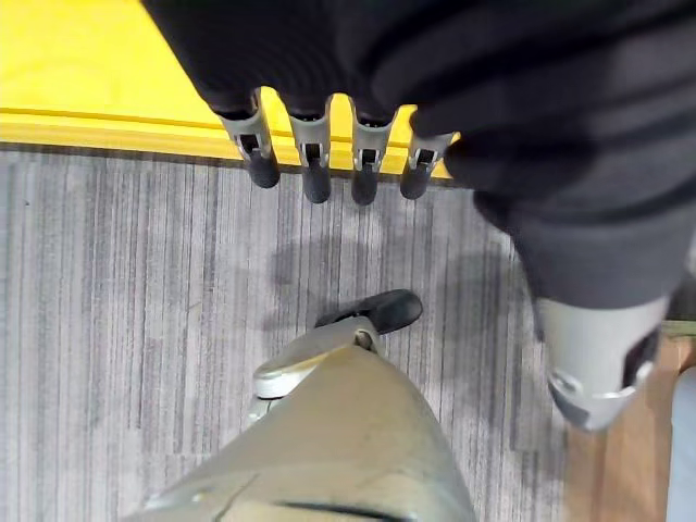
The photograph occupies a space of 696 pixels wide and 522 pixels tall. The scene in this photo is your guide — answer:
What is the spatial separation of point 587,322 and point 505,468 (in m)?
0.648

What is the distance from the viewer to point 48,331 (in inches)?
22.85

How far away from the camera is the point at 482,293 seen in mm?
600

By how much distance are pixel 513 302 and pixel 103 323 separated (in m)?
0.712

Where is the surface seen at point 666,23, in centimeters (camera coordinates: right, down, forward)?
(4.1, -3.4, 4.4)

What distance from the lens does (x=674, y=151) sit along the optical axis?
0.174 feet

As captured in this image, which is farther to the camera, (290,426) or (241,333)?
(241,333)

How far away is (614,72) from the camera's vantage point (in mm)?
48

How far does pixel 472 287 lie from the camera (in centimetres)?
59.9

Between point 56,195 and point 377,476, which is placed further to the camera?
point 56,195

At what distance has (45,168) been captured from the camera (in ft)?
1.883

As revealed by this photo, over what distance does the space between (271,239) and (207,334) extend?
200mm

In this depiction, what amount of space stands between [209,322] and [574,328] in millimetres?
606

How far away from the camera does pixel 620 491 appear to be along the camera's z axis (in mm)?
549

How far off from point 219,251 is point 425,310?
0.376 metres

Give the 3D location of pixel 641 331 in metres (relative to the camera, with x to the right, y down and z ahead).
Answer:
(0.056, 0.010, 0.067)

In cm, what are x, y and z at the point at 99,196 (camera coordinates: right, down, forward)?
(-44.0, -14.7, 58.0)

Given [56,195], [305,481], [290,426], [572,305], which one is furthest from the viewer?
[56,195]

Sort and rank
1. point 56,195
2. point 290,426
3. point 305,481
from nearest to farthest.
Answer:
point 305,481
point 290,426
point 56,195

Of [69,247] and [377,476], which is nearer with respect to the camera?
[377,476]

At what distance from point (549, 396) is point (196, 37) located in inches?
27.29

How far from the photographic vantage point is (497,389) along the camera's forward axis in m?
0.598

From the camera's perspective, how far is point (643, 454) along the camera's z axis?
50.8cm
